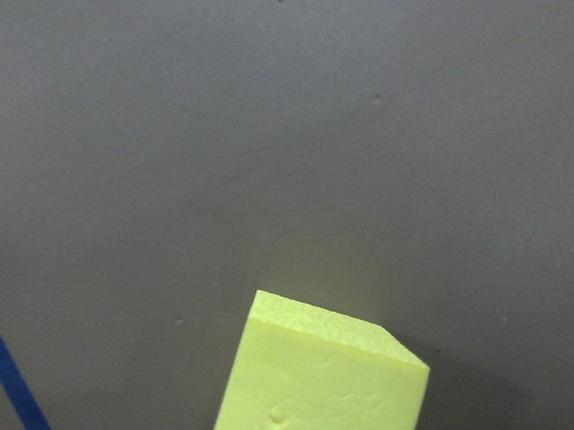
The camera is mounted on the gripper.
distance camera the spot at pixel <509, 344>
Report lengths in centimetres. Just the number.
19.2
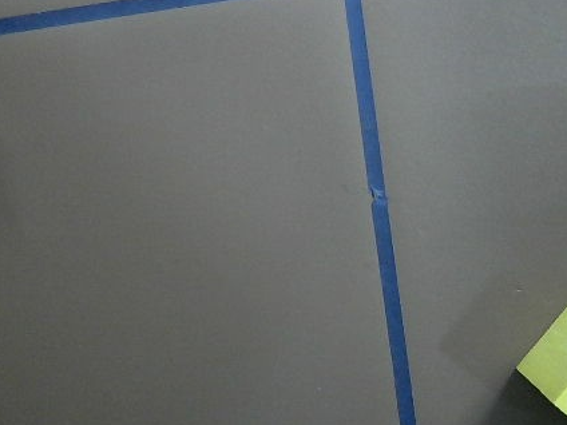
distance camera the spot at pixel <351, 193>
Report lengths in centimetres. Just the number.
38.1
